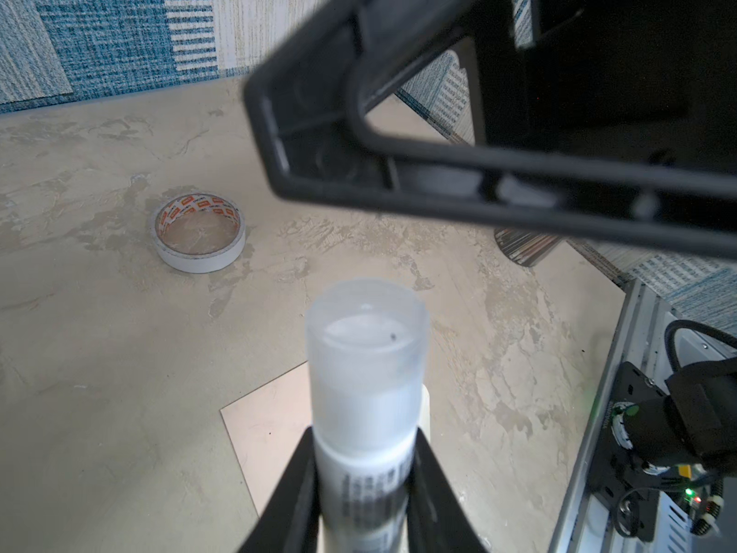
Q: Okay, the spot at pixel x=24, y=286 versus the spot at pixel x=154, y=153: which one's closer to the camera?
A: the spot at pixel x=24, y=286
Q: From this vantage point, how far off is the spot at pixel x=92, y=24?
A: ~37.8 cm
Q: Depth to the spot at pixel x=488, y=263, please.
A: ~47.4 cm
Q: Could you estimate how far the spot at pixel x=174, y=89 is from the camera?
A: ~45.6 cm
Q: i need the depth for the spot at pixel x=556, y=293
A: ~48.8 cm
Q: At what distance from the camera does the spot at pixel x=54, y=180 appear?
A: ~32.8 cm
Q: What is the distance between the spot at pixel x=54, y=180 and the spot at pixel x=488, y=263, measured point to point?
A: ~54.9 cm
